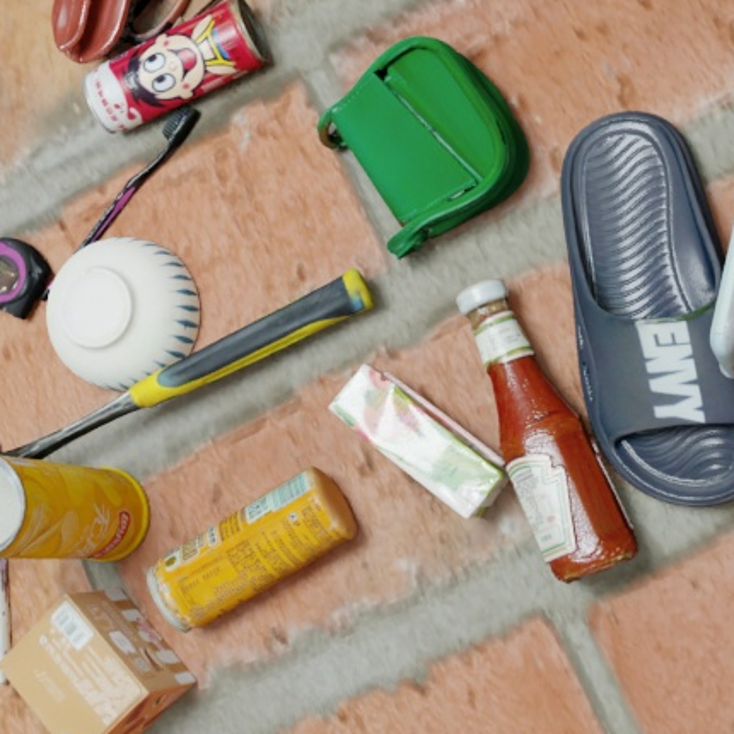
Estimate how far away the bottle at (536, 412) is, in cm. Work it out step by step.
Edges: (476, 283), (597, 574)
Real size ~ 20.8 cm
Apparent size = sqrt((597 - 476)**2 + (574 - 283)**2) = 315 px
Focal length ~ 1570 px
Distance = focal length * real size / apparent size = 1570 * 20.8 / 315 = 103.7 cm
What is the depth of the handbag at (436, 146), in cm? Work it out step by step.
Edges: (378, 56), (477, 215)
Real size ~ 12.9 cm
Apparent size = sqrt((477 - 378)**2 + (215 - 56)**2) = 187 px
Distance = focal length * real size / apparent size = 1570 * 12.9 / 187 = 108.3 cm
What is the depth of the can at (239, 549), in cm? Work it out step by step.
Edges: (157, 608), (344, 494)
Real size ~ 15.5 cm
Apparent size = sqrt((344 - 157)**2 + (608 - 494)**2) = 219 px
Distance = focal length * real size / apparent size = 1570 * 15.5 / 219 = 111.1 cm
